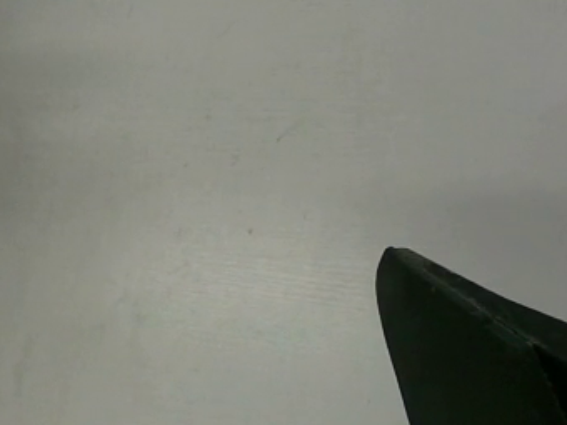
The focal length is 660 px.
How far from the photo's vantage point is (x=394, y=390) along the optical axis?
1.335ft

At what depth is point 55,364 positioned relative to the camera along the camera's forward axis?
17.98 inches

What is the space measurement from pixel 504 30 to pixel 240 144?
0.189 metres

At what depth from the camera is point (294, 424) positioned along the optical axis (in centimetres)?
41.4

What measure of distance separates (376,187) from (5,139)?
0.986 feet

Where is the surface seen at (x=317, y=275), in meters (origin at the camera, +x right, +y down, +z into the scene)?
(0.021, 0.040, 0.433)

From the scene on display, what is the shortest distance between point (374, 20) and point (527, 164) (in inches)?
5.58

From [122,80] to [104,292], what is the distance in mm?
167

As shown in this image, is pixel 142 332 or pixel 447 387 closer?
pixel 447 387

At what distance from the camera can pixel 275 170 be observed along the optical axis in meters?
0.457

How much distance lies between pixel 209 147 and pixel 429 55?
0.534 feet

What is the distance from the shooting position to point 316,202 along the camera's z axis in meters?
0.445

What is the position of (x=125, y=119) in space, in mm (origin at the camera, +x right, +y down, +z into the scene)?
(-122, -72, 494)

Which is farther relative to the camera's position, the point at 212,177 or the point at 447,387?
the point at 212,177

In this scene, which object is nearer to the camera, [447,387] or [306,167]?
[447,387]

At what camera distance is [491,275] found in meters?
0.412

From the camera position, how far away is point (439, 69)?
450 millimetres

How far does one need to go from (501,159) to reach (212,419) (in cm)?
24.3

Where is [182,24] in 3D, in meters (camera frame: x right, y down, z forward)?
(-0.079, -0.149, 0.504)

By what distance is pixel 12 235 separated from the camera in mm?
491

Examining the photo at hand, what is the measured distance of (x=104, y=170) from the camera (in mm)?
487
